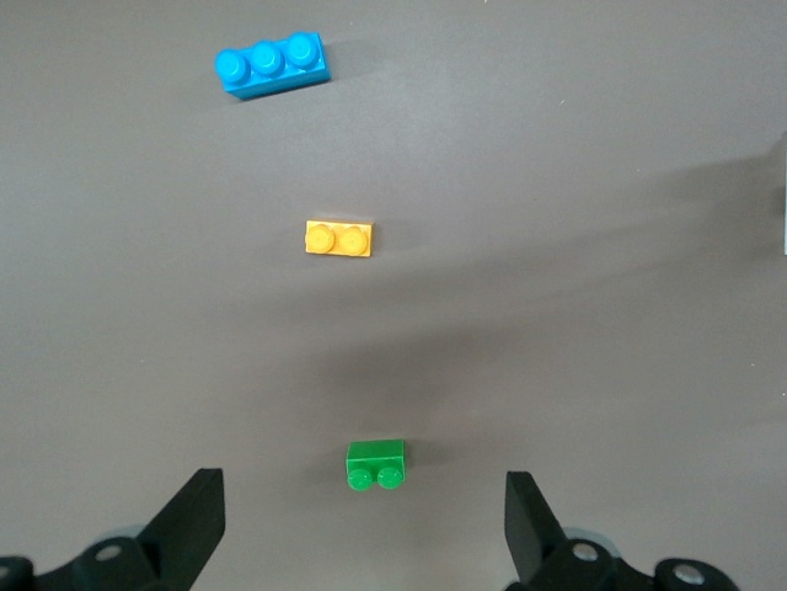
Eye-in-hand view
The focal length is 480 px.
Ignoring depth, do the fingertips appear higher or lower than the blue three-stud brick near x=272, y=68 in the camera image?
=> In the camera image, the fingertips appear lower than the blue three-stud brick near x=272, y=68.
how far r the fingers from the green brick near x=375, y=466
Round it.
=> The distance from the fingertips to the green brick near x=375, y=466 is 0.37 metres.
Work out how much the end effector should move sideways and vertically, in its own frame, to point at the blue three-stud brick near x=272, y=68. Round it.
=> To center the blue three-stud brick near x=272, y=68 on the tool axis, the gripper moves 0.10 metres left and 0.24 metres up.
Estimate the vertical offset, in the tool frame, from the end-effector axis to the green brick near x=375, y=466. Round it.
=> The gripper's vertical error to the green brick near x=375, y=466, expressed in its own frame, is 0.15 metres down.
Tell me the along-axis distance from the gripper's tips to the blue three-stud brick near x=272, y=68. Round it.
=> Projected onto the approach axis, the distance from the fingertips to the blue three-stud brick near x=272, y=68 comes to 0.27 metres.
